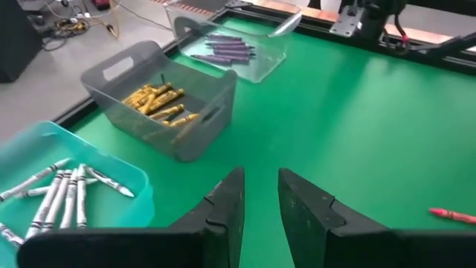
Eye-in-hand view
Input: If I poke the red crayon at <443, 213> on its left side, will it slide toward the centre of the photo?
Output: no
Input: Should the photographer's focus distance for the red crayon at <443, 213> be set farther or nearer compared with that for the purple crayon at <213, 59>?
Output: nearer
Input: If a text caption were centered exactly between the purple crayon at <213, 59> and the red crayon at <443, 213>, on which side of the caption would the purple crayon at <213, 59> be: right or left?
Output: left
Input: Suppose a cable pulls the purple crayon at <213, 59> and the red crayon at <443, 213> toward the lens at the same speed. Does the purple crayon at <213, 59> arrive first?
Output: no
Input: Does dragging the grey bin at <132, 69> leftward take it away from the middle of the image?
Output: yes
